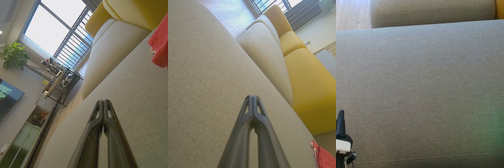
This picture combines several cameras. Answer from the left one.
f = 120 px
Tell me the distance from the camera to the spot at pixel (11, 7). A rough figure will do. approx. 3.0 meters
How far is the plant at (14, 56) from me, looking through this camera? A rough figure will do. approx. 3.2 meters
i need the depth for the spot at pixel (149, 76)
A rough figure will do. approx. 0.2 meters
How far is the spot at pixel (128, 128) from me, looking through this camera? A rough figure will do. approx. 0.2 meters
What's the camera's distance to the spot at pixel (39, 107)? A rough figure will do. approx. 2.6 meters
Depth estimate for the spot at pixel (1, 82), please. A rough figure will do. approx. 2.9 meters
